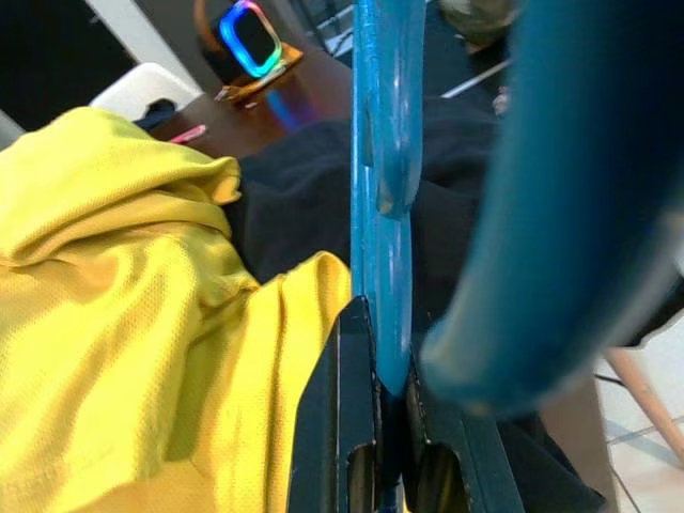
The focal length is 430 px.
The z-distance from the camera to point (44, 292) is 19.6 centimeters.
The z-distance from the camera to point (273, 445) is 15.5 centimeters.
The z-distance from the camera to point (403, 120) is 6.1 centimeters.
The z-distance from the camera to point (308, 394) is 7.4 centimeters.
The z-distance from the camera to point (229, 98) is 65.9 centimeters.
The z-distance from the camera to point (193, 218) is 23.7 centimeters.
